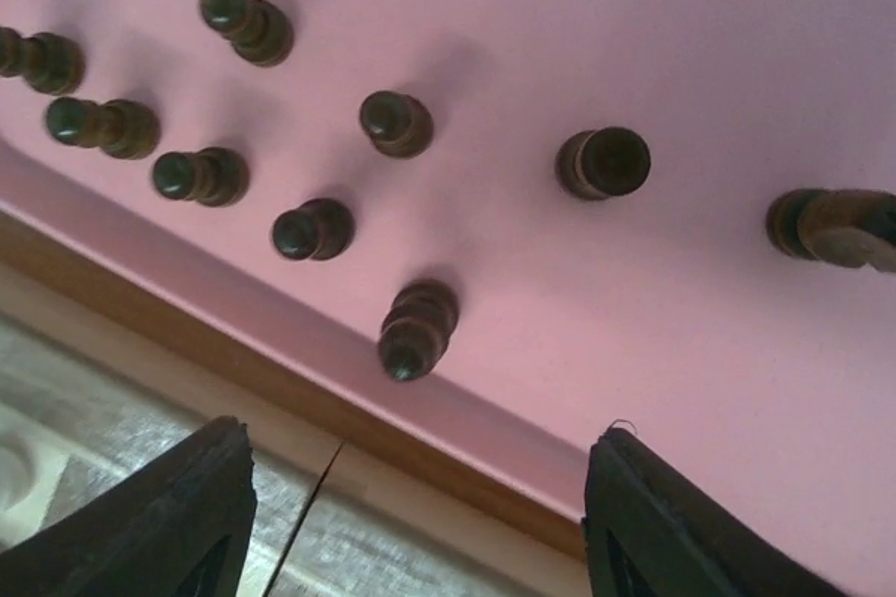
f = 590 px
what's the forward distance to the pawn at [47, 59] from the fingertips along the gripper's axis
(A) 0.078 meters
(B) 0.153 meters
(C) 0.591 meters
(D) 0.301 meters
(A)
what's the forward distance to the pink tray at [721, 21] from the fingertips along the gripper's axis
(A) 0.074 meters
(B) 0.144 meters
(A)
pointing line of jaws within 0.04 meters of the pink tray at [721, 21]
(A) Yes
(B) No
(B)
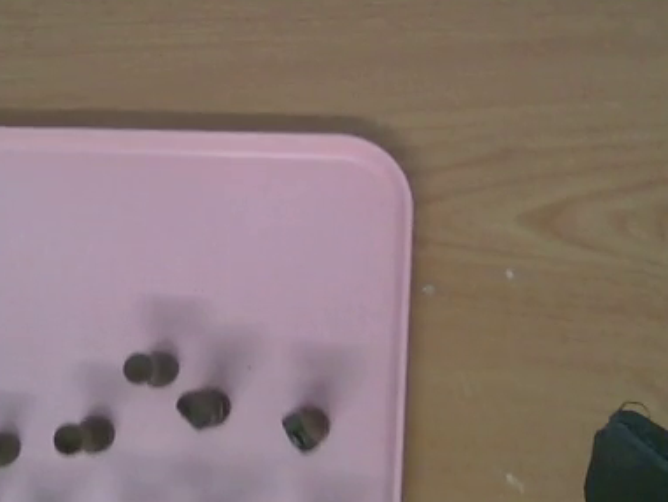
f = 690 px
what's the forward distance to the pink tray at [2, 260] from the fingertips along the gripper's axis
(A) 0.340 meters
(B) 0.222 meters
(B)
